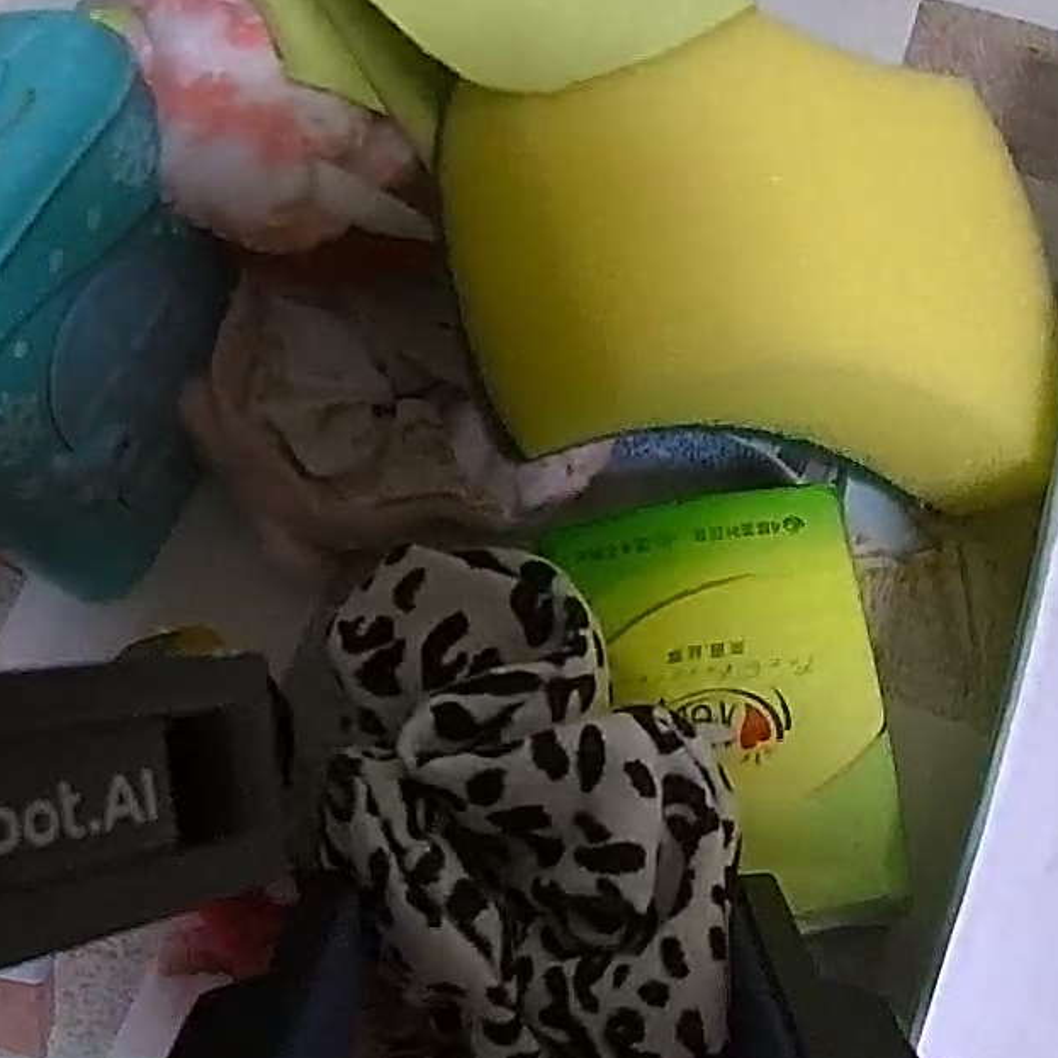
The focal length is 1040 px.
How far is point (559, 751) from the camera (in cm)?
11.5
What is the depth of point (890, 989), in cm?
14.2
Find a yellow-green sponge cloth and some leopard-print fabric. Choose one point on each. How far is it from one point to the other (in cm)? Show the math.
Yellow-green sponge cloth: pixel (751, 226), depth ≈ 11.9 cm
Leopard-print fabric: pixel (534, 839), depth ≈ 11.5 cm
Gap across the image ≈ 7.7 cm
Depth gap = 11.9 - 11.5 = 0.4 cm
Distance = √(gap across the image² + depth gap²) = √(7.7² + 0.4²) = 7.7 cm
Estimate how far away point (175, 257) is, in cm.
15.9
